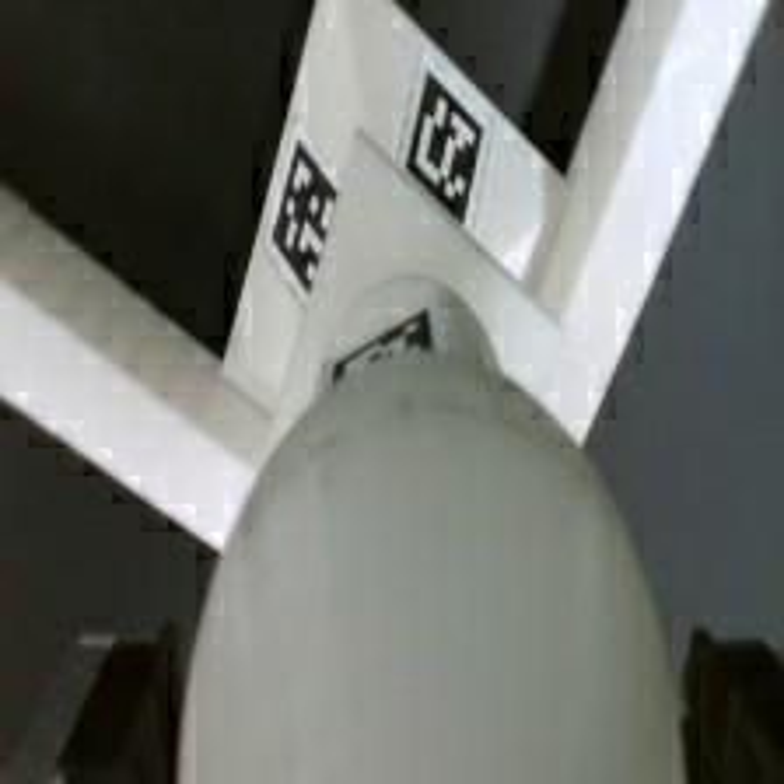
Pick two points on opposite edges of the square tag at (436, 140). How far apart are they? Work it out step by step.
Actual size: about 2.4 cm
Opposite edges: (409, 135), (484, 149)
Apparent size = sqrt((484 - 409)^2 + (149 - 135)^2) = 76 px
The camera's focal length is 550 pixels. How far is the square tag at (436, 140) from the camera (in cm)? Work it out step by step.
Depth = focal length * actual size / apparent size = 550 * 2.4 / 76 = 17.4 cm
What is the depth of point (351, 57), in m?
0.158
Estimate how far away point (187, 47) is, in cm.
16.9
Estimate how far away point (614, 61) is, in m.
0.176
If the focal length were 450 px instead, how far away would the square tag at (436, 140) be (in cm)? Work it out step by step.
Depth = focal length * actual size / apparent size = 450 * 2.4 / 76 = 14.2 cm
